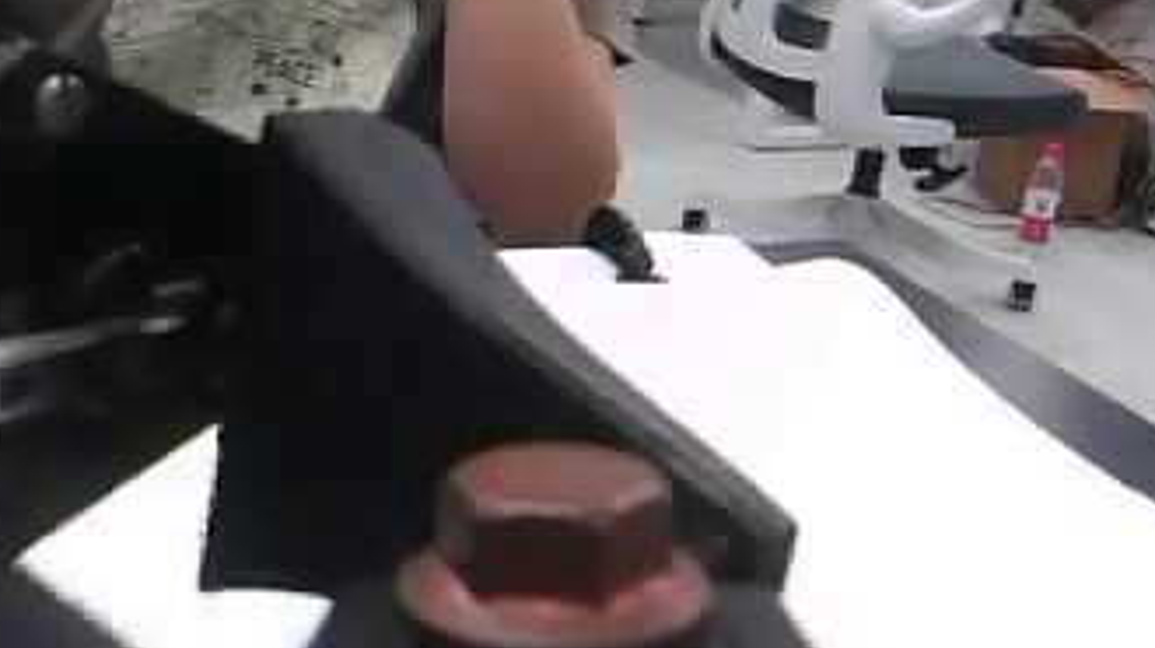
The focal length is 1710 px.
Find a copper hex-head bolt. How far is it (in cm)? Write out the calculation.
Location: (554, 558)
Opposite edges: (428, 549), (680, 549)
Size in the image = 680 - 428 = 252 px
True size: about 1.6 cm
Distance = focal length * true size / size in the image = 1710 * 1.6 / 252 = 10.9 cm
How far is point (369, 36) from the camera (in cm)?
88.1
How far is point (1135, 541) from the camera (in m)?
0.618
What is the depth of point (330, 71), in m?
0.877
